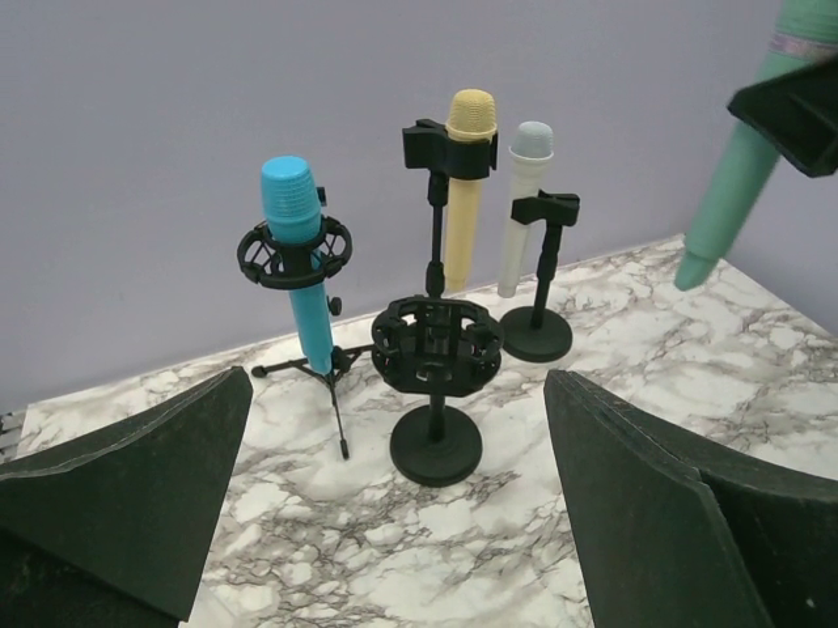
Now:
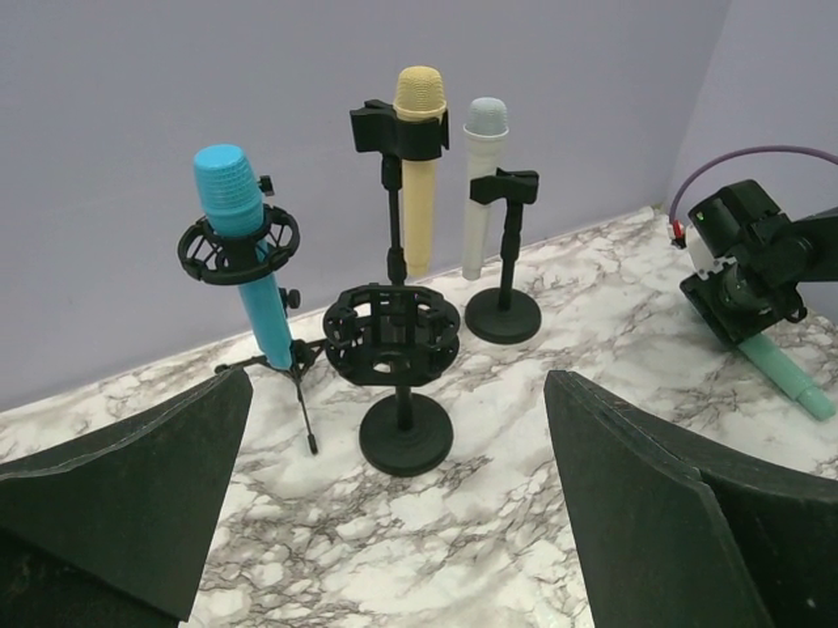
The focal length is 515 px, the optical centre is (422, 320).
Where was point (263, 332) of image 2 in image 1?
[309, 337]
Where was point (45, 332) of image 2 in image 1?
[95, 325]
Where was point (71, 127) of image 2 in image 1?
[139, 133]
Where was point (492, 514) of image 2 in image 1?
[519, 530]
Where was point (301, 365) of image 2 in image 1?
[336, 371]
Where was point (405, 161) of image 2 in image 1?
[452, 179]
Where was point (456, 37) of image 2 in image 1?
[505, 62]
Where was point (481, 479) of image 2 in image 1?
[508, 494]
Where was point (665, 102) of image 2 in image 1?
[705, 132]
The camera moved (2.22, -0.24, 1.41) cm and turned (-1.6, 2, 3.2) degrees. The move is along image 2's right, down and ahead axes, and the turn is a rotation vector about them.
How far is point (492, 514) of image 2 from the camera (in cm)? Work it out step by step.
In image 1: (519, 530)
Lens distortion: small
Without the rotation = (519, 530) rotated by (1.6, -2, -3.2) degrees = (511, 507)
Shift in x = 511 − 492 = 19 px
Pixels from centre = 511 − 422 = 89 px
Depth = (focal length × move right − pixels from centre × move ahead) ÷ shift = (515 × 2.22 − 89 × 1.41) ÷ 19 = (1143.3 − 125.49) ÷ 19 = 1017.81 ÷ 19 = 53.6 cm
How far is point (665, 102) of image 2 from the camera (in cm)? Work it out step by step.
In image 1: (705, 132)
Lens distortion: small
Without the rotation = (705, 132) rotated by (1.6, -2, -3.2) degrees = (674, 104)
Shift in x = 674 − 665 = 9 px, too small to triangulate
Depth by eye ≈ 82.9 cm
